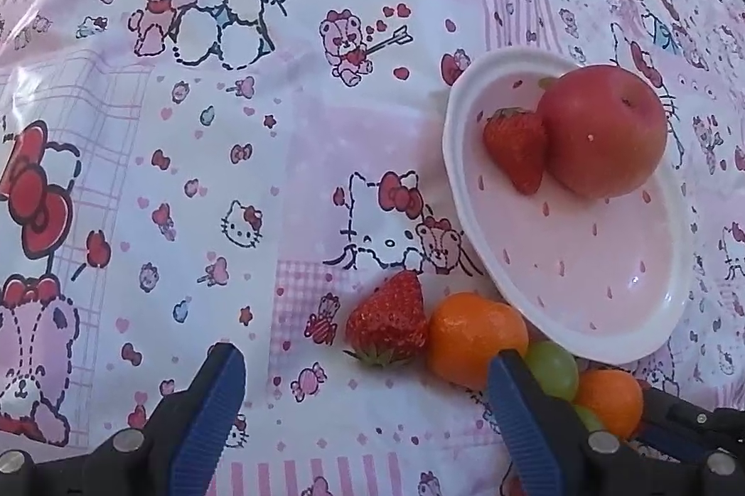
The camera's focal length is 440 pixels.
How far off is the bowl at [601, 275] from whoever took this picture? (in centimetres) 24.0 cm.
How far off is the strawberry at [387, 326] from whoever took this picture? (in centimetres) 16.5 cm.
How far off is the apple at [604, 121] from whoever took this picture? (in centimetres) 20.1 cm.
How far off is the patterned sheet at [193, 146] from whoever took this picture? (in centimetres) 17.4 cm.
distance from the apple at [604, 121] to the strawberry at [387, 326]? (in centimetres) 15.7 cm.
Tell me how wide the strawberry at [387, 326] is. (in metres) 0.032 m.
